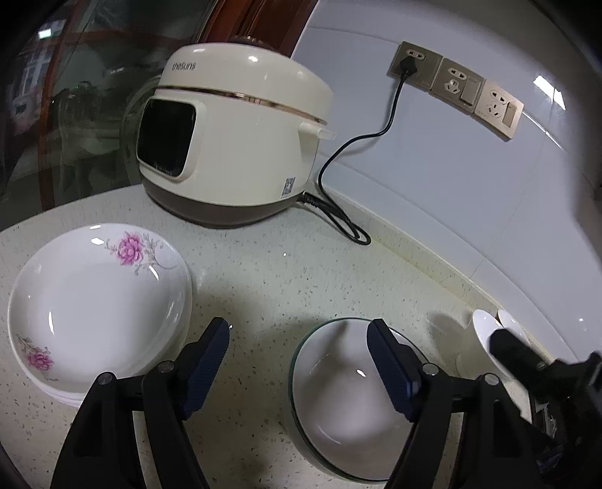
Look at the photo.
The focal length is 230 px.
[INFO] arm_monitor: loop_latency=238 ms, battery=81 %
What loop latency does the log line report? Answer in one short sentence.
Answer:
The log line reports a loop latency of 238 ms.
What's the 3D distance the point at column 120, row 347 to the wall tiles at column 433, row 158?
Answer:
I'd say 45 centimetres.
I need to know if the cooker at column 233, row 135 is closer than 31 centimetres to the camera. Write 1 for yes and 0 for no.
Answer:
1
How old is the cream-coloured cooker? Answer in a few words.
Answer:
Can't tell from the photo.
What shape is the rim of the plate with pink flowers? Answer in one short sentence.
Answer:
The rim of the plate is round.
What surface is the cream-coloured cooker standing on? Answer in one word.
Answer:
Counter
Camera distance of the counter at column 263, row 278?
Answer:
The camera is 22 centimetres from the counter at column 263, row 278.
